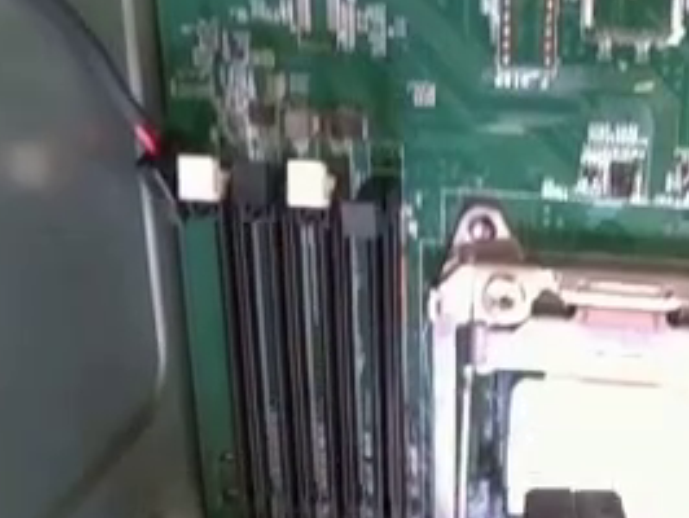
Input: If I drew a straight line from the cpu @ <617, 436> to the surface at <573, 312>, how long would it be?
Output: Approx. 2.8 centimetres.
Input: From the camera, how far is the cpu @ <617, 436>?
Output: Approx. 20.0 centimetres.
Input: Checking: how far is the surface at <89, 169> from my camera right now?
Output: Approx. 18.9 centimetres.
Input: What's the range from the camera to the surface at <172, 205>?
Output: Approx. 20.4 centimetres.
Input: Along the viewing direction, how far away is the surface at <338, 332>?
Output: Approx. 21.4 centimetres.
